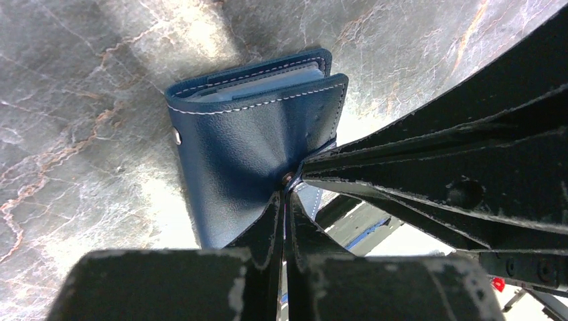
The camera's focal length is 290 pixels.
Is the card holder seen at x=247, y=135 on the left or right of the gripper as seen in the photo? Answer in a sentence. To bring the tool in line with the card holder seen at x=247, y=135, nudge it left.
